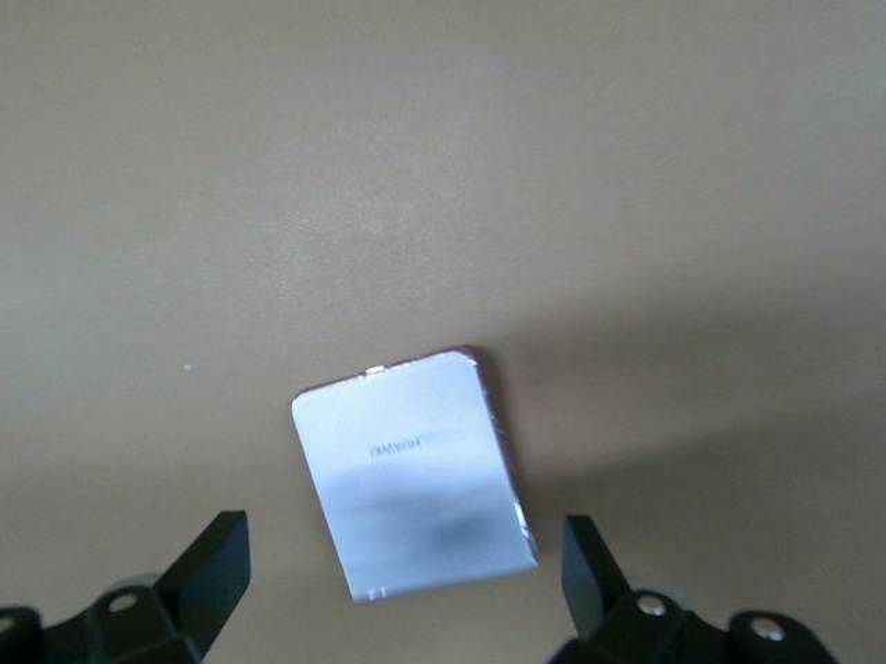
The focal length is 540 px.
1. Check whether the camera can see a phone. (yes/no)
yes
